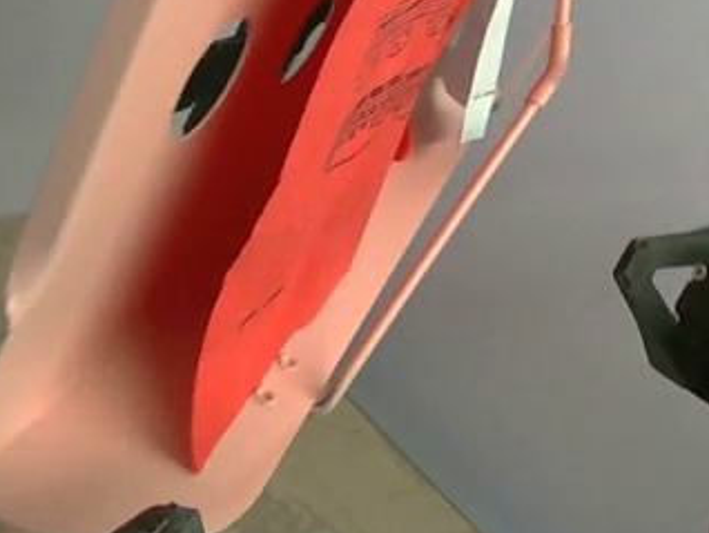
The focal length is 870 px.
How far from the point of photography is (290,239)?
0.161 meters

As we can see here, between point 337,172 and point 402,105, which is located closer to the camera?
point 337,172

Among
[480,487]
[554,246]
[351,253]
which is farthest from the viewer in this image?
[480,487]

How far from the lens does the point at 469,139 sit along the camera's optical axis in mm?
319

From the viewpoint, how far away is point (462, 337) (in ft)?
2.998

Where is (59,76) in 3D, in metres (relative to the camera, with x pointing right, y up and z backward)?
(-0.268, 0.173, -0.818)

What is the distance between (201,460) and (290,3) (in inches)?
3.03

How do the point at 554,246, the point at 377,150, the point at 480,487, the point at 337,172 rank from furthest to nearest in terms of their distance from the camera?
the point at 480,487 → the point at 554,246 → the point at 377,150 → the point at 337,172

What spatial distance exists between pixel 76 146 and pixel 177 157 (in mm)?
23

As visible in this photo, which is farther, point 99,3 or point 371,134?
point 99,3

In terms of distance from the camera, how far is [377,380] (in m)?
0.981

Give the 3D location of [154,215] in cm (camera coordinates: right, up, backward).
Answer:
(-2.9, 0.8, -13.4)

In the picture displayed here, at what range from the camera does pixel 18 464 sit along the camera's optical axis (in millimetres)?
138

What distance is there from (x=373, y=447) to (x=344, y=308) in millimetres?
696

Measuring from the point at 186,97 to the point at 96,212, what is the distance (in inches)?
1.02

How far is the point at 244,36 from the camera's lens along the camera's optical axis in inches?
5.12

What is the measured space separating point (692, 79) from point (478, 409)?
39.6 cm

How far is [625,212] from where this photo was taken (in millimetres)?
791

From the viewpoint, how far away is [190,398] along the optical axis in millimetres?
148

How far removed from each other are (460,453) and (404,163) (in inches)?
26.72

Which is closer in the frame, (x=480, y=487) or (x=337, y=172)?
(x=337, y=172)

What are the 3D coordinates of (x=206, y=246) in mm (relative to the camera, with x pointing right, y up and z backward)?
(-23, 3, -140)

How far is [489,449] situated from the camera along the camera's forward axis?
910 mm
